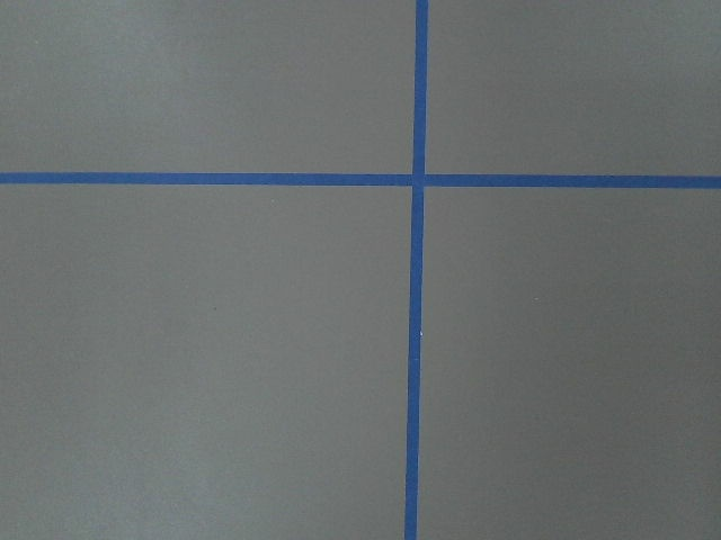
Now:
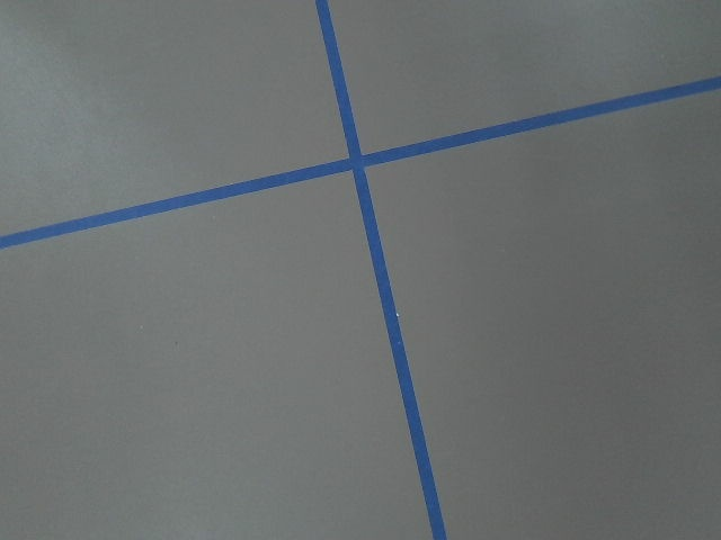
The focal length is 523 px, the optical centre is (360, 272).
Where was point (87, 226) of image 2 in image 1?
[155, 182]
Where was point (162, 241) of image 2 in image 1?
[221, 212]
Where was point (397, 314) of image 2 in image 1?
[421, 332]
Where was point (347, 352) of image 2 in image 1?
[367, 356]
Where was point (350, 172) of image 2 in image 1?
[410, 188]
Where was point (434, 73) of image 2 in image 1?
[516, 108]
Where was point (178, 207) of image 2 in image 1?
[241, 184]
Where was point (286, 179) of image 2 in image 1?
[348, 180]
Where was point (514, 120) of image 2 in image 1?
[582, 174]
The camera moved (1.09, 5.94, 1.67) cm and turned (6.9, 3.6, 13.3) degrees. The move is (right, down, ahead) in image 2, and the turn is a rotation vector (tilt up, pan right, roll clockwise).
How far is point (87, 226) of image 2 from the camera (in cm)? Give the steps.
Same point in image 1: (155, 182)
Lens distortion: small
With the camera's turn undone = (155, 182) rotated by (-6.9, -3.6, -13.3) degrees = (110, 298)
Disparity in y = 298 − 226 = 72 px
Pixels from centre = 298 − 272 = 26 px
Depth = (focal length × move down − pixels from centre × move ahead) ÷ disparity = (523 × 5.94 − 26 × 1.67) ÷ 72 = (3106.62 − 43.42) ÷ 72 = 3063.2 ÷ 72 = 42.5 cm
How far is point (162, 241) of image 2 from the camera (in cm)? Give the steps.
Same point in image 1: (221, 212)
Lens distortion: small
With the camera's turn undone = (221, 212) rotated by (-6.9, -3.6, -13.3) degrees = (183, 312)
Disparity in y = 312 − 241 = 71 px
Pixels from centre = 312 − 272 = 40 px
Depth = (focal length × move down − pixels from centre × move ahead) ÷ disparity = (523 × 5.94 − 40 × 1.67) ÷ 71 = (3106.62 − 66.8) ÷ 71 = 3039.82 ÷ 71 = 42.8 cm
